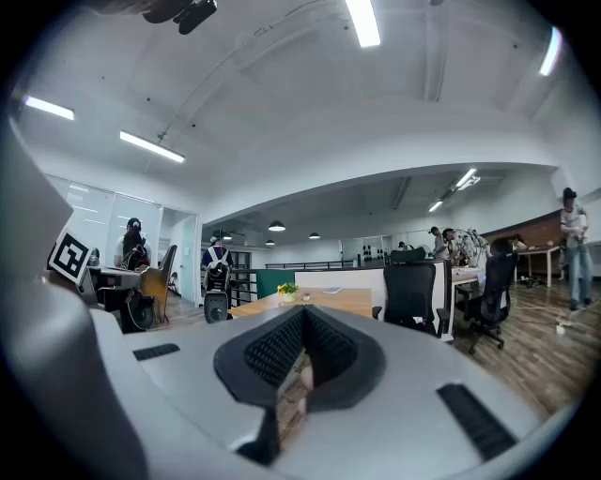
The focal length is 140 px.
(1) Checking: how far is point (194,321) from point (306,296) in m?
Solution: 2.45
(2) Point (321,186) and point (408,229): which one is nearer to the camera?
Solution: point (321,186)
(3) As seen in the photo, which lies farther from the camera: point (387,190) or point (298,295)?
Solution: point (387,190)
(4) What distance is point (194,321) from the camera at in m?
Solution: 2.01
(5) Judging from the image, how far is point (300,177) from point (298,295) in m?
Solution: 1.66
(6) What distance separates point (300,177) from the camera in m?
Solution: 2.06
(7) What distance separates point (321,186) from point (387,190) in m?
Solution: 3.61
